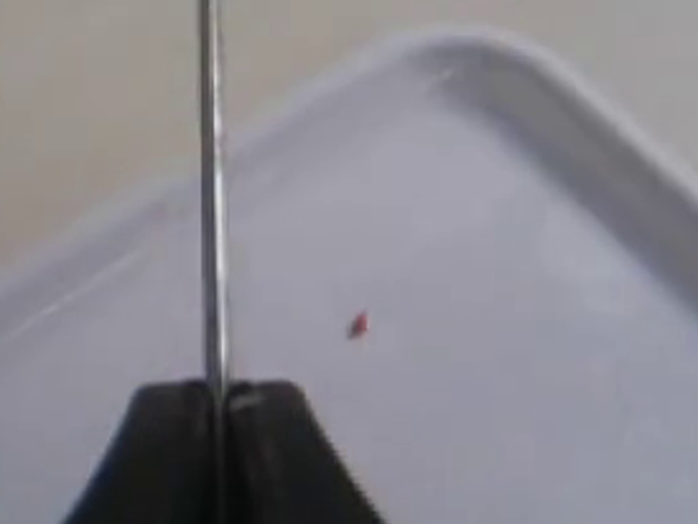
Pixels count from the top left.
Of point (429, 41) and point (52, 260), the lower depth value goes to point (52, 260).
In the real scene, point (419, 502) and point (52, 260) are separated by 4 inches, point to point.
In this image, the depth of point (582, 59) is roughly 12 inches.
